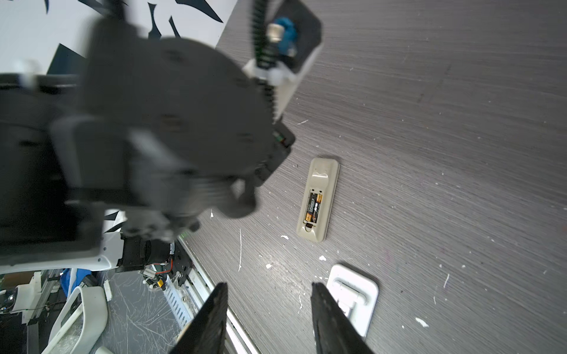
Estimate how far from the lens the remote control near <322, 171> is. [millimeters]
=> 337
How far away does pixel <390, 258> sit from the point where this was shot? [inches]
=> 10.9
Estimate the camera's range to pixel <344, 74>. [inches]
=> 14.9
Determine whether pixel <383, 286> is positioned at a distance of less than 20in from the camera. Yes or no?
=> yes
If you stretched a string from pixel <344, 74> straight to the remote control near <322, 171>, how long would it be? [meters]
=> 0.187
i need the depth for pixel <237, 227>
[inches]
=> 17.1
